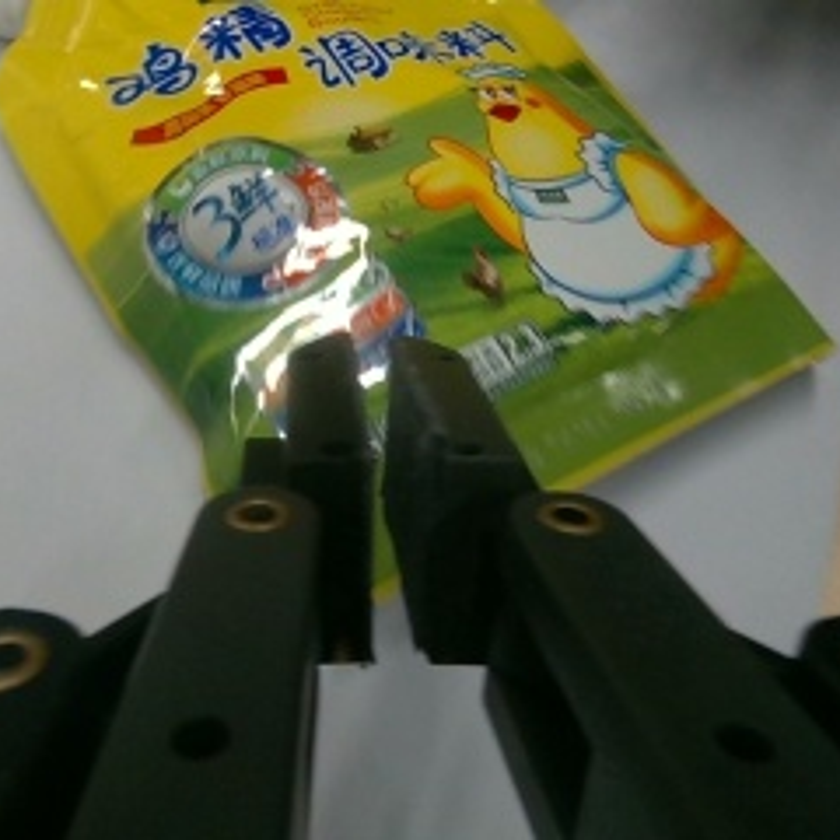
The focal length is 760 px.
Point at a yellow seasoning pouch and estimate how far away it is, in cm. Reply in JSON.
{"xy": [400, 194], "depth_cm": 15.7}
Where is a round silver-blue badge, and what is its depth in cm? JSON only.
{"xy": [253, 236], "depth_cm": 15.2}
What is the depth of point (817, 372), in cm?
17.5
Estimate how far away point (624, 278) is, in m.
0.15
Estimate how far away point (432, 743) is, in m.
0.13
